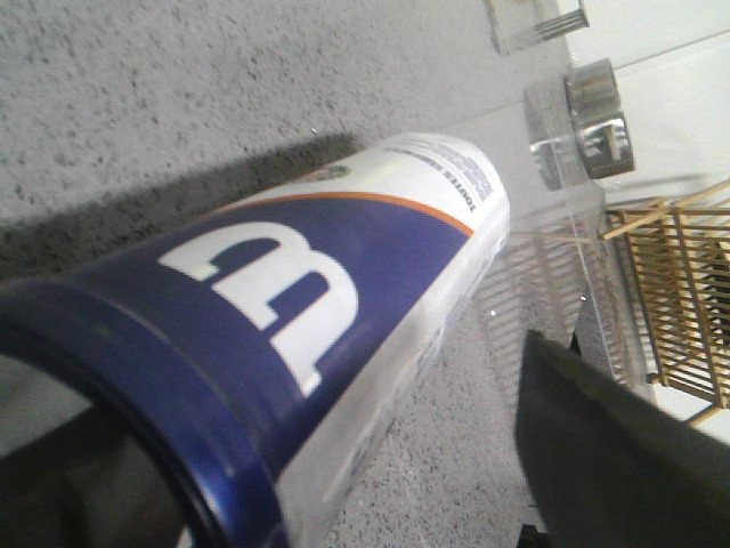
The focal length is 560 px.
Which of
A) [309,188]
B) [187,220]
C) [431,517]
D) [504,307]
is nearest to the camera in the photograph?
[309,188]

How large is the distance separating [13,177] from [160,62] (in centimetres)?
6.8

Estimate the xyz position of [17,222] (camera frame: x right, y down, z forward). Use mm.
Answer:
(-82, -6, 132)

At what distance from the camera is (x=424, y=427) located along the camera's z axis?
0.953ft

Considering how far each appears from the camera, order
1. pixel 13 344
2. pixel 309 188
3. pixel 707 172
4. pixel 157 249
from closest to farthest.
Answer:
pixel 13 344
pixel 157 249
pixel 309 188
pixel 707 172

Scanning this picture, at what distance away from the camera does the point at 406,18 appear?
0.397m

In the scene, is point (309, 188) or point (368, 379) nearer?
point (368, 379)

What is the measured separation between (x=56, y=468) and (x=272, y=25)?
0.708ft

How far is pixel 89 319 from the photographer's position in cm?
7.7

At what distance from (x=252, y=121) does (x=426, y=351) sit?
0.404 ft

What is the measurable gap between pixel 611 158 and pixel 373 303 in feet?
3.631

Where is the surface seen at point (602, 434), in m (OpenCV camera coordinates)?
(0.033, 0.026, 0.078)

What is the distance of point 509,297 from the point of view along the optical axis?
0.474 metres

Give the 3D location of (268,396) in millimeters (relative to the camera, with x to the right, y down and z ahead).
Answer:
(-15, 23, 86)

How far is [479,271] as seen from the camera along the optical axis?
188mm

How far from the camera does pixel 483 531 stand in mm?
327

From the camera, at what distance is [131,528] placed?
0.246 feet

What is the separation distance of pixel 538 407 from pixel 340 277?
0.147 ft

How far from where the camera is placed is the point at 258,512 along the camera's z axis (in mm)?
77

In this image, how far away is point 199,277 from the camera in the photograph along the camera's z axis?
0.094 meters

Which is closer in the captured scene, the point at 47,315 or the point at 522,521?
the point at 47,315

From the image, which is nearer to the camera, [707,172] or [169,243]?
[169,243]

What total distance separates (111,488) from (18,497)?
0.012 metres
